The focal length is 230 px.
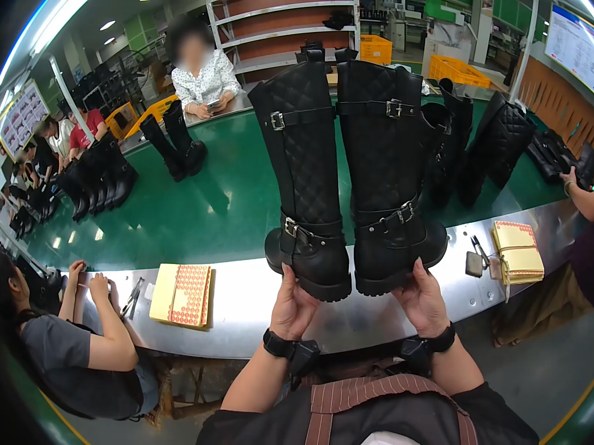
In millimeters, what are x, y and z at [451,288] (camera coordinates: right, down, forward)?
(356, 158, 426)

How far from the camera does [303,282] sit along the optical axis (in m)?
0.330

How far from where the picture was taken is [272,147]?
31.1 centimetres

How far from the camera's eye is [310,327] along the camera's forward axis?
495 mm

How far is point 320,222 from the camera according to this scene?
29.2 centimetres

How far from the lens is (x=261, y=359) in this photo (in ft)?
1.087

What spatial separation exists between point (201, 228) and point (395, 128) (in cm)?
60.3

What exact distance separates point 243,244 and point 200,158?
18.18 inches

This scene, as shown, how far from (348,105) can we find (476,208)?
64.4 centimetres

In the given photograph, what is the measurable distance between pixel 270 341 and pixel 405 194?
304 millimetres

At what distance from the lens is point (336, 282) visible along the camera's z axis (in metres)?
0.296

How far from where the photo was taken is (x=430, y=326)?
28.2 cm

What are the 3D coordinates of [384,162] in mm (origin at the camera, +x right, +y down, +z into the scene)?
(107, -75, 259)

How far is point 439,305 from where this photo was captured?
0.278m

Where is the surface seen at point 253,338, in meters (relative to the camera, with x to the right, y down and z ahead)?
(-0.097, 0.248, 0.439)

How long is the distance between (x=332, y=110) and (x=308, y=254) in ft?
0.627

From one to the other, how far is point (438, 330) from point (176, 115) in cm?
92.5

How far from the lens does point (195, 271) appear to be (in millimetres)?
528
